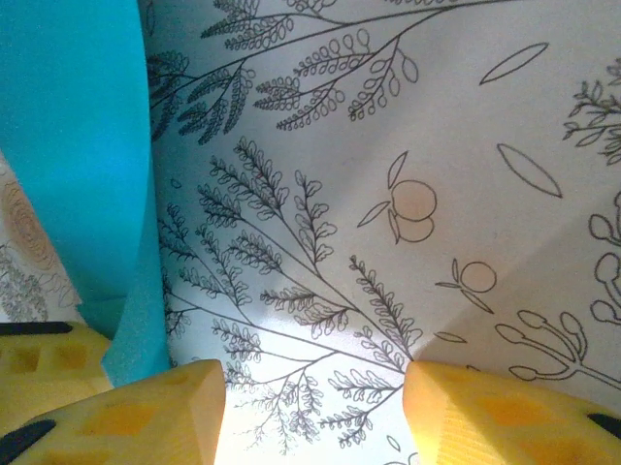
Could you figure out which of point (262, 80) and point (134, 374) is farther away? point (134, 374)
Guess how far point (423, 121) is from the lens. 7.4 cm
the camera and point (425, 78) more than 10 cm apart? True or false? false
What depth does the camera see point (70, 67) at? 10.6 cm
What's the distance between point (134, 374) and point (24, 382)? 3.2 cm
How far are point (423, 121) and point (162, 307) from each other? 10.0 cm
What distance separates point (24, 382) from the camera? 11.6 cm
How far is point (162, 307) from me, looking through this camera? 12.6 cm
